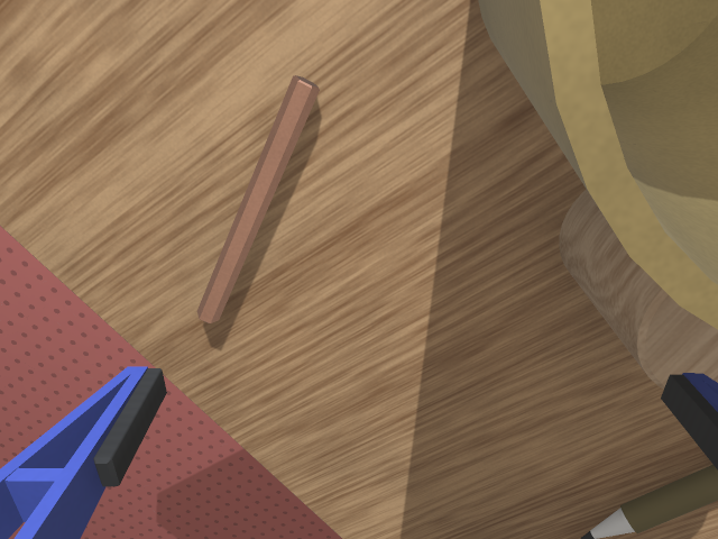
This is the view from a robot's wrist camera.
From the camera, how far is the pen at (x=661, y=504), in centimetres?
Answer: roughly 17cm
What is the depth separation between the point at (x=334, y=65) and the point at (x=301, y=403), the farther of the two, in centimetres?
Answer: roughly 5cm
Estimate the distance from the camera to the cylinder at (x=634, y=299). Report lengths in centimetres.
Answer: roughly 9cm
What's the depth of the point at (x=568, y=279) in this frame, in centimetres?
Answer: roughly 14cm
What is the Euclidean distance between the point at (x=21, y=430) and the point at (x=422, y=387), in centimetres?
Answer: roughly 127cm
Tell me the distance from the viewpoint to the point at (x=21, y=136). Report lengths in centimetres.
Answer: roughly 12cm
